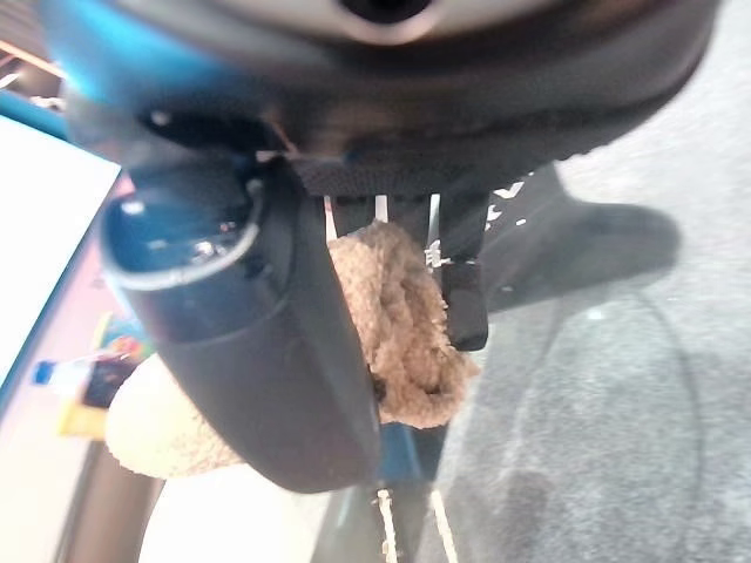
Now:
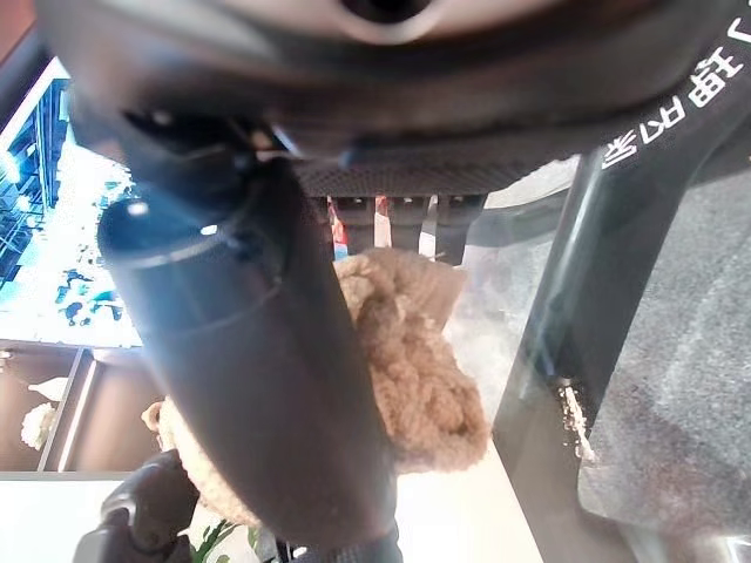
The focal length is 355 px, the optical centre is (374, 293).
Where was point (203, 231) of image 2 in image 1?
moved
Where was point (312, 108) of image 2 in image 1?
on the gripper
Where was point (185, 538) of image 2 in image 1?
out of view
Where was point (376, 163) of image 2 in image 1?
on the gripper
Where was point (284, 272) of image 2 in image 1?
on the gripper
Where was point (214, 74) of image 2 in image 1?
on the gripper
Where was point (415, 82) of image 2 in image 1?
on the gripper
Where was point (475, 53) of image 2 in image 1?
on the gripper
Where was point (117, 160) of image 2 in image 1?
on the gripper
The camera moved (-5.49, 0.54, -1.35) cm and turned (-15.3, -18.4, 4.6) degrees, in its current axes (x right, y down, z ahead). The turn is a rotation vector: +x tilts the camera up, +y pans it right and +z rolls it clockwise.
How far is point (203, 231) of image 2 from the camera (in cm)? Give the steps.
Match in image 1: it moved, so can't triangulate
Depth ≈ 5.7 cm
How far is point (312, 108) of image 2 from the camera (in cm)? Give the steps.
Match in image 1: it moves with the camera, so can't triangulate
Depth ≈ 5.2 cm
